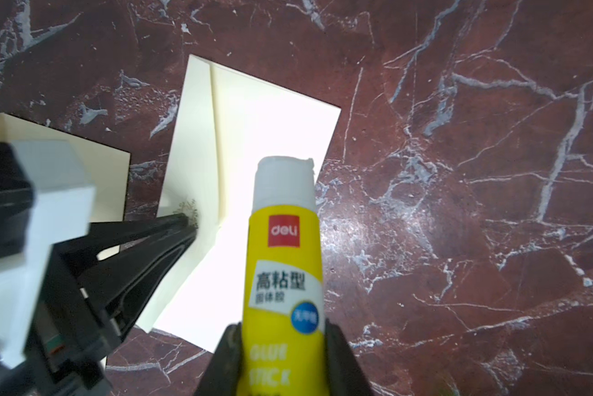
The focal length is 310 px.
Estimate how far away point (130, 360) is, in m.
0.290
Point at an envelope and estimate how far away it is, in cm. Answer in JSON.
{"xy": [243, 120], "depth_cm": 22.0}
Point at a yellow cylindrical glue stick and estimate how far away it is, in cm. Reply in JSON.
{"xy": [283, 391], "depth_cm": 7.2}
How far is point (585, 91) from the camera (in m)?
0.186
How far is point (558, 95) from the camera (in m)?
0.189
